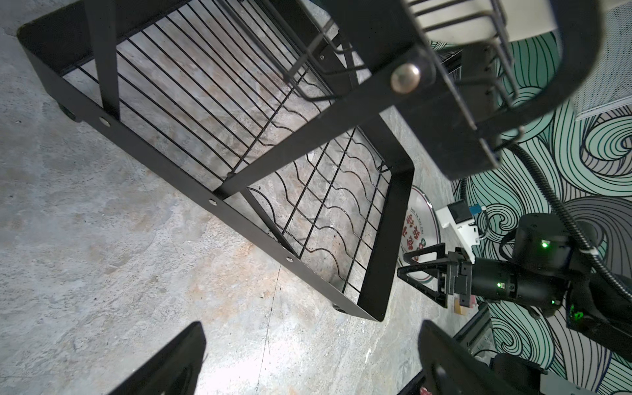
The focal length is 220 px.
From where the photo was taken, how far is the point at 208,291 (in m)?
0.24

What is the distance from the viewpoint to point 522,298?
30.6 cm

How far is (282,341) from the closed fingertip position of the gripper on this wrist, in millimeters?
220

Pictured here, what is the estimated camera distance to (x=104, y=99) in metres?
0.15

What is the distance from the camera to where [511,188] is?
25.36 inches

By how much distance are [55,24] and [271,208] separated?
228mm

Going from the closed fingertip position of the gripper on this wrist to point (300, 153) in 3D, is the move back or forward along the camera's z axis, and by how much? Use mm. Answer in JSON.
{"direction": "forward", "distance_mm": 22}

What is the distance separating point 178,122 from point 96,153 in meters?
0.08

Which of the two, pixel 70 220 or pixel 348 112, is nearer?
pixel 348 112

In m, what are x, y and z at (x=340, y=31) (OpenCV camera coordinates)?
(0.009, -0.048, 0.067)

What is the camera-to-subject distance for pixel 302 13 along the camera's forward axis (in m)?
0.32

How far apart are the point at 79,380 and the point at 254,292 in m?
0.15

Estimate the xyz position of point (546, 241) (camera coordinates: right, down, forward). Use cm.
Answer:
(28.9, 4.4, 27.2)

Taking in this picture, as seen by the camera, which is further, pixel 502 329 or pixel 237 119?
pixel 502 329

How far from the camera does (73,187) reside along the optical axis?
192mm

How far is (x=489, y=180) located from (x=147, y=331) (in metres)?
0.86

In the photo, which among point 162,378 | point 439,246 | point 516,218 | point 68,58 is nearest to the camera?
point 162,378

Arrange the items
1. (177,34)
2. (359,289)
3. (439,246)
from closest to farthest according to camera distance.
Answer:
(177,34)
(359,289)
(439,246)

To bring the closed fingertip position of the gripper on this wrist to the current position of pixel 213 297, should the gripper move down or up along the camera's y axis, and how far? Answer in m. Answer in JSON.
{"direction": "down", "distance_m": 0.045}

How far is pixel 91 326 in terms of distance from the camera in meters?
0.18

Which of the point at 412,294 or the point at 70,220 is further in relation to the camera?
the point at 412,294

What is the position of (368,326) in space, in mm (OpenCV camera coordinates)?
(96, 195, 373)

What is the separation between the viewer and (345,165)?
0.40m

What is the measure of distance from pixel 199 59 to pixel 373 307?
1.236 feet

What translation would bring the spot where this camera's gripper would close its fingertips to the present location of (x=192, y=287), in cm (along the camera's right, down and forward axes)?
(-12.4, 3.2, 13.7)

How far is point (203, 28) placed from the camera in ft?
0.93

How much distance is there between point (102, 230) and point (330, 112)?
231 mm
